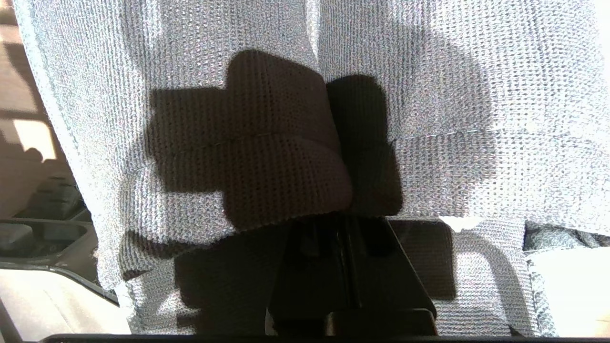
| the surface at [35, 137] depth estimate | 46.9 centimeters |
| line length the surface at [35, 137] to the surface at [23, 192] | 10.6 centimeters |
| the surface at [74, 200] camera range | 39.5 centimeters |
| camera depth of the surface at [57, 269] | 25.6 centimeters |
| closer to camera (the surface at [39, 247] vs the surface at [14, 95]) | the surface at [39, 247] |
